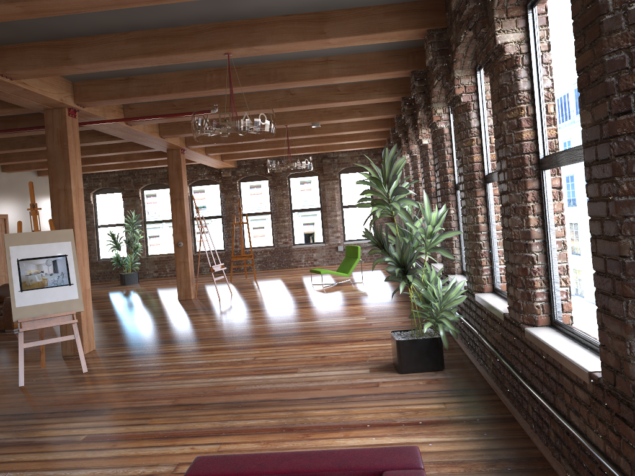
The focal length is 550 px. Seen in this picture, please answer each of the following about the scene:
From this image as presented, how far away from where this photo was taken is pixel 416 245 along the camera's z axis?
5.35 metres

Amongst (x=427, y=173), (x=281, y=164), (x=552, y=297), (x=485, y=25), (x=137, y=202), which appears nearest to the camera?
(x=552, y=297)

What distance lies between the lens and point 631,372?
209 cm

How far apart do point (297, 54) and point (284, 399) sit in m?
3.87

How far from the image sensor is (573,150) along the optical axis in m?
2.87

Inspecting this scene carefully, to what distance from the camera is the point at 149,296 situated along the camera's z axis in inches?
482

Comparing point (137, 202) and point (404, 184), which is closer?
point (404, 184)

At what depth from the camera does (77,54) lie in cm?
529

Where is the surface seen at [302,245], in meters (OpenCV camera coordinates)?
(-0.42, 0.96, 15.89)

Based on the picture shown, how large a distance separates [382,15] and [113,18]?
243 centimetres

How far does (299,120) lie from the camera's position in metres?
9.56

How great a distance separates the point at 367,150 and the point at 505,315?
39.6 ft

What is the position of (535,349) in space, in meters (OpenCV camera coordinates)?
(1.30, 0.82, 3.26)

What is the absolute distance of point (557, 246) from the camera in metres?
3.25

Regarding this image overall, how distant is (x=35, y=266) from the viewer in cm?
597

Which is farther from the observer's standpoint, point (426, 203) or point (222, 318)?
point (222, 318)

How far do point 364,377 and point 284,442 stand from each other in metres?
1.46

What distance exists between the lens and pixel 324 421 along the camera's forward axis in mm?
3971

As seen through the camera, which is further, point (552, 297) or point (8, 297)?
point (8, 297)

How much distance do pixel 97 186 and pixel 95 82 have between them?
10.3 meters

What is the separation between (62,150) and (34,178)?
8633 mm

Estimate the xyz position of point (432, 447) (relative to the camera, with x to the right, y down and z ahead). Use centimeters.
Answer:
(71, 146, 340)

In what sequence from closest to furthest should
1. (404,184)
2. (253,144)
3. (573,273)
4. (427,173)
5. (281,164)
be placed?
1. (573,273)
2. (404,184)
3. (427,173)
4. (281,164)
5. (253,144)
